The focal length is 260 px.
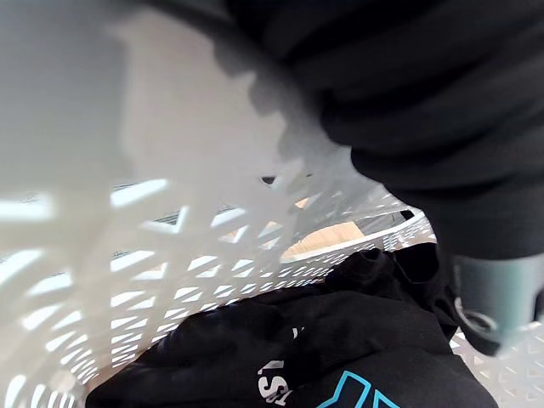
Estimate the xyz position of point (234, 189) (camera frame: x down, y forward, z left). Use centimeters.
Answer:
(-0.7, 7.8, 1.3)

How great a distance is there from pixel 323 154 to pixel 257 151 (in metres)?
0.024

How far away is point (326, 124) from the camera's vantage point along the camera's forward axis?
0.208ft

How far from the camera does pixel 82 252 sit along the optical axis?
6.4cm

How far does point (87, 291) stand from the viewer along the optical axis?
78 millimetres

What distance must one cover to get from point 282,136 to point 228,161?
0.63 inches

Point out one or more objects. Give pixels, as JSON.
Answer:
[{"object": "black garment", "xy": [340, 357]}]

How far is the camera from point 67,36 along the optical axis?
0.117ft

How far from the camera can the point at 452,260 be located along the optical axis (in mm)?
76

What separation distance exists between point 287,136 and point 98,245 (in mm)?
56

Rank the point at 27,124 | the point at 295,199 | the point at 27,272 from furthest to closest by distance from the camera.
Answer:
the point at 295,199
the point at 27,272
the point at 27,124

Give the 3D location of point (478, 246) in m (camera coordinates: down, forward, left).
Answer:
(0.009, 0.067, -0.052)

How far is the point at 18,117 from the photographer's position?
0.040 metres

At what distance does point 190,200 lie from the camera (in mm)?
67

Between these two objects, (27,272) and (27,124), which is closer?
(27,124)

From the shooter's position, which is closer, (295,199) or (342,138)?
(342,138)

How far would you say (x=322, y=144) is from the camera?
7.8 cm
